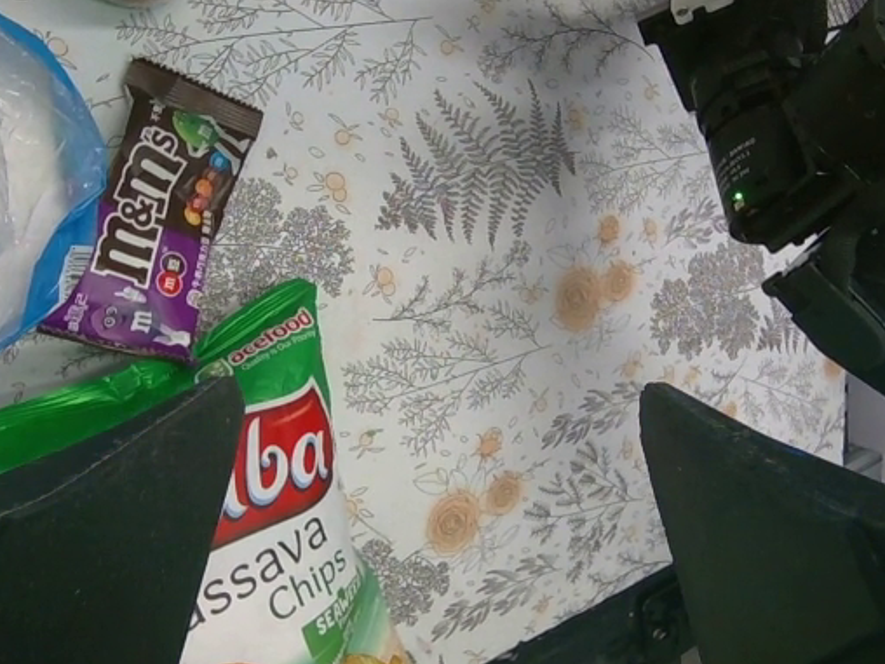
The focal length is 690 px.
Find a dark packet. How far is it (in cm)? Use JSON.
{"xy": [189, 140], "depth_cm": 31.0}
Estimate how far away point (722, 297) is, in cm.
56.7
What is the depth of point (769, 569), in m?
0.09
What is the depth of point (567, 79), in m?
0.45
